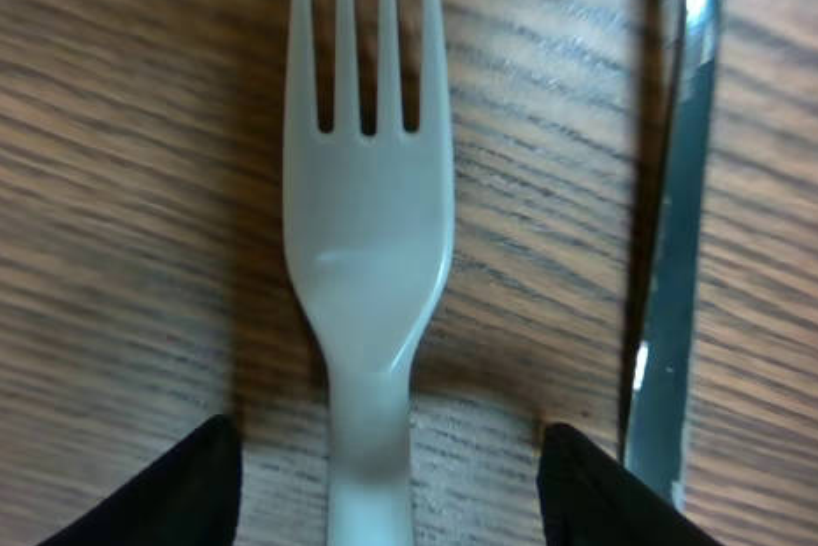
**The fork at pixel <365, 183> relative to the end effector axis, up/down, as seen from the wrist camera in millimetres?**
42 mm up.

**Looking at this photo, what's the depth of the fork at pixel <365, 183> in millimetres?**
87 mm.

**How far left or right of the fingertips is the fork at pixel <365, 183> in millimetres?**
3 mm to the left.

